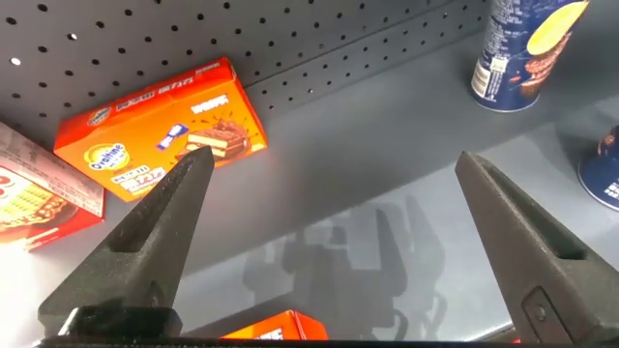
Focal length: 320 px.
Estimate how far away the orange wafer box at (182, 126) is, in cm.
31.5
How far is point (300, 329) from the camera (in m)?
0.170
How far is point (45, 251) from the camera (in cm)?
35.0
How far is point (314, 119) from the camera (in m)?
0.368
